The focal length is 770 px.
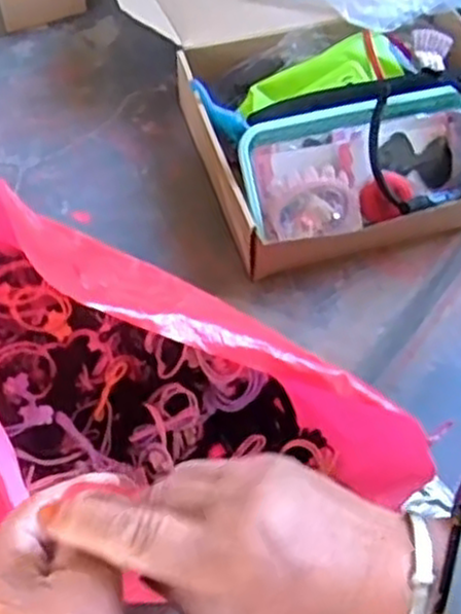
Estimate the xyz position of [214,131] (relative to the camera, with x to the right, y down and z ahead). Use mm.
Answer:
(-16, -183, 788)

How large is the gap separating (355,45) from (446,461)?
46.3 centimetres

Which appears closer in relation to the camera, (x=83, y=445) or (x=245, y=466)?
(x=245, y=466)

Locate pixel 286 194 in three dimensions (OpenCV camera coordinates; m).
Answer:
(0.053, -0.106, 0.725)

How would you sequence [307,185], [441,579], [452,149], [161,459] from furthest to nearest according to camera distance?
1. [452,149]
2. [307,185]
3. [161,459]
4. [441,579]

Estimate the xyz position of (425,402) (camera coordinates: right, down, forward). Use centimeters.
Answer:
(22.2, 10.7, 90.8)

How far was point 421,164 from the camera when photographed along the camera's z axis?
0.789 meters

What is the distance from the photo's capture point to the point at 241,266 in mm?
780

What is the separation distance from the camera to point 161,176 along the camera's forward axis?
2.767 ft

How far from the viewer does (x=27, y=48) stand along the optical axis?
0.960 m

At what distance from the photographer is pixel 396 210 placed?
759 mm

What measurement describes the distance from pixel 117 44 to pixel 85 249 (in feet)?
1.659

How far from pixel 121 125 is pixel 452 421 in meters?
0.506

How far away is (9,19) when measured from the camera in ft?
3.073

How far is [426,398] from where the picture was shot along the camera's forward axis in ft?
2.994

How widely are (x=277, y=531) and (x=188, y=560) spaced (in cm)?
3.4

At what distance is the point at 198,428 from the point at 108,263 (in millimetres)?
138

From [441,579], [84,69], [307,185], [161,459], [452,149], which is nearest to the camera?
[441,579]

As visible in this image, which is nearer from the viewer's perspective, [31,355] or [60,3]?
[31,355]

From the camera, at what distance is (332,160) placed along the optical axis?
740 millimetres

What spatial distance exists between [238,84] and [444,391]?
426mm

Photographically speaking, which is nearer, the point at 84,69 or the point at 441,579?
the point at 441,579

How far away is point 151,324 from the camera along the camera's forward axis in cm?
48.0
